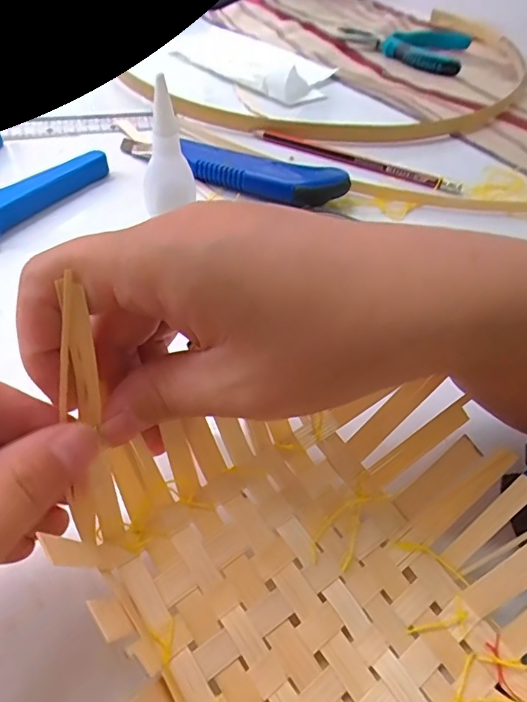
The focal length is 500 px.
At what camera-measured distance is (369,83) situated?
1.576ft

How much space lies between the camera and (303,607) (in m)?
0.169

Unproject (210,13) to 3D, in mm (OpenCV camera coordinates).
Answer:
(-64, -408, 598)

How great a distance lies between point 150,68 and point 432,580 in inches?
20.12

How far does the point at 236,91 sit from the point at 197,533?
1.374ft

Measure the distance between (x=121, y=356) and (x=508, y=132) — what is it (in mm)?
413

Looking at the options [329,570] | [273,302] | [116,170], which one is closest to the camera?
[273,302]

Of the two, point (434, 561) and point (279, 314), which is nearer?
point (279, 314)

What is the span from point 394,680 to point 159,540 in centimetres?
8.9

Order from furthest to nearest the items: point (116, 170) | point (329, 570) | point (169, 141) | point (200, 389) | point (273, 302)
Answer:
point (116, 170) → point (169, 141) → point (329, 570) → point (200, 389) → point (273, 302)

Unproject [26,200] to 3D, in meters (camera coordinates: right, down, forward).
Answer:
(-0.148, -0.094, 0.310)

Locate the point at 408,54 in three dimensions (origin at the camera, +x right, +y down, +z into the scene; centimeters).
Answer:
(15.2, -31.2, 52.2)

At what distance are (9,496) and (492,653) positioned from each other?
16.0 centimetres

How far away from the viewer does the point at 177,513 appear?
17.7 cm

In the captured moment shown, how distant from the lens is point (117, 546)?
164mm

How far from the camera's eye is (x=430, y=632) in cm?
17.0

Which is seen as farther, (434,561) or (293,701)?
(434,561)

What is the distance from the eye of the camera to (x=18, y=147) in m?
0.373

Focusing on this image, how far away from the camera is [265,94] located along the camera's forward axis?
45.2cm

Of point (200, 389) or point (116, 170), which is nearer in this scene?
point (200, 389)

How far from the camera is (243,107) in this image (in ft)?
1.450

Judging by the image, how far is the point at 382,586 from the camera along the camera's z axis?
17.8 centimetres

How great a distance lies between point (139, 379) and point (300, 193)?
0.694 feet
